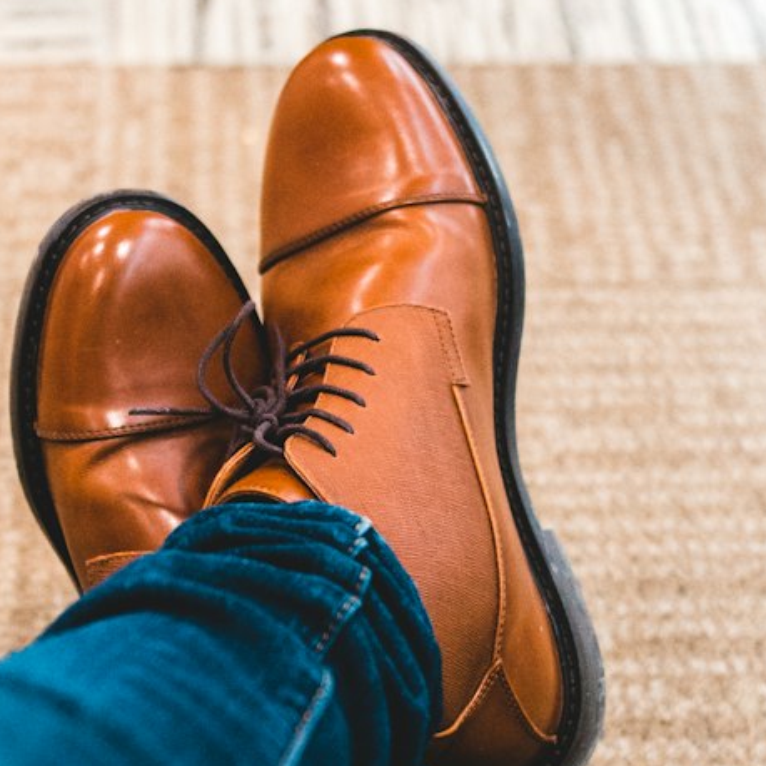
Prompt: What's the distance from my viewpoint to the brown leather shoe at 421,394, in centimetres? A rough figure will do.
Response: 89 cm

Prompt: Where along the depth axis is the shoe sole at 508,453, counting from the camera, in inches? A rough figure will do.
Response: 36 in

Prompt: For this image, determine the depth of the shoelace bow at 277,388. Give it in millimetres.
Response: 945 mm

